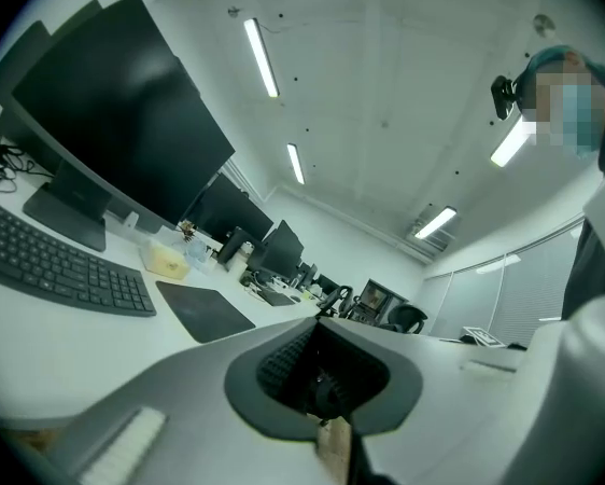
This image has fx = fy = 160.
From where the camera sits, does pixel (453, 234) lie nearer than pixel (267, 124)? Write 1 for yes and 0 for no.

1

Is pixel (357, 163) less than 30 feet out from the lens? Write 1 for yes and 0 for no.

1

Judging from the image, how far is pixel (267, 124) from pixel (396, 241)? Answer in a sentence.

Between pixel (267, 124) and pixel (396, 241), the distance is 14.8 feet.

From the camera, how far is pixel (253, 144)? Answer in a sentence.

The camera is separated from pixel (253, 144) by 12.6 feet.

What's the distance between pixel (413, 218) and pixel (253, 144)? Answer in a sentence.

Pixel (413, 218) and pixel (253, 144) sit about 15.2 feet from each other.

